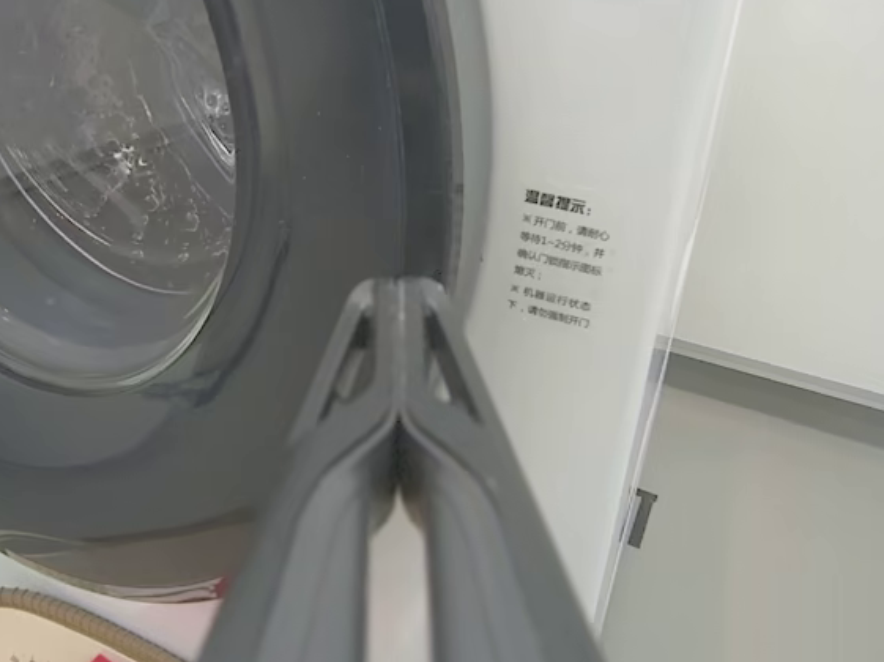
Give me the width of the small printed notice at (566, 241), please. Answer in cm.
about 3.2 cm
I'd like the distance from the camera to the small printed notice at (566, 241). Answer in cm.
about 27.5 cm
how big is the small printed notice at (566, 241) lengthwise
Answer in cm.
about 4.8 cm
